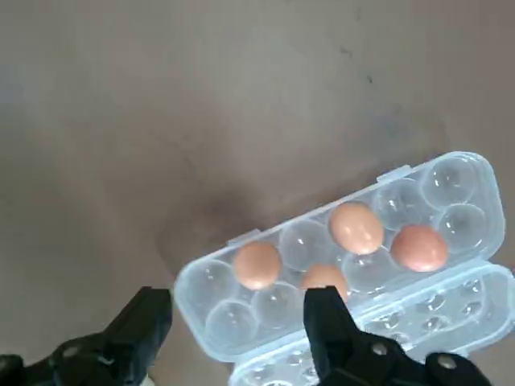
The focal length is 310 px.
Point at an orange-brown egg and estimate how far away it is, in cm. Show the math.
Pixel: (256, 263)
Edge pixels: (235, 274), (279, 256)
Apparent span = √((279 − 235)² + (274 − 256)²) = 48 px
Actual span ≈ 4.3 cm
Distance = focal length × actual span / apparent span = 310 × 4.3 / 48 = 27.8 cm
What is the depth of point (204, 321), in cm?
30.0
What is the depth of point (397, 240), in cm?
28.9
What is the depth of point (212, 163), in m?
0.29
